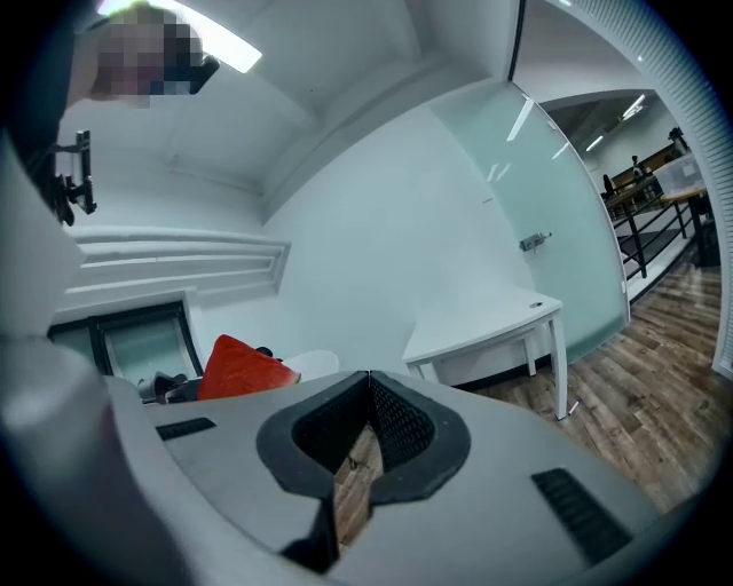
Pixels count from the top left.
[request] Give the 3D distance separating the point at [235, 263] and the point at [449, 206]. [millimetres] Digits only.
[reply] 2143
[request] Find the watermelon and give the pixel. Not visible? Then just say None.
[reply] [241, 367]
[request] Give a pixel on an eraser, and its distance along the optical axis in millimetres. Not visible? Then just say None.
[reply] None
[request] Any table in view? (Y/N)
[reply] Y
